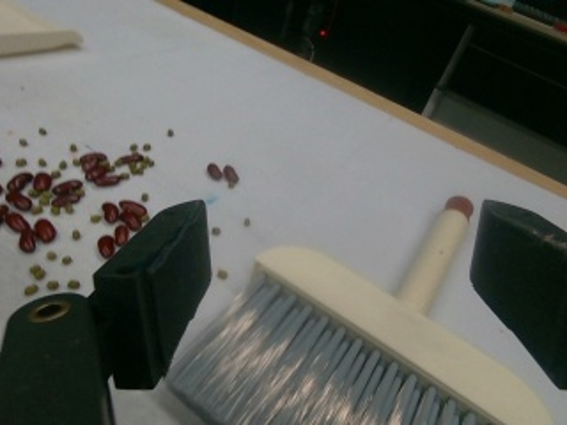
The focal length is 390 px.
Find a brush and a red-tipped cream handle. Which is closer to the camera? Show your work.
Brush: at (321, 351), depth: about 18.2 cm
Red-tipped cream handle: at (417, 291), depth: about 23.5 cm
Compare the depths: 18.2 < 23.5
Answer: brush
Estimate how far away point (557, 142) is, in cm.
151.7
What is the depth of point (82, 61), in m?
0.351
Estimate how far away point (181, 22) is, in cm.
49.8
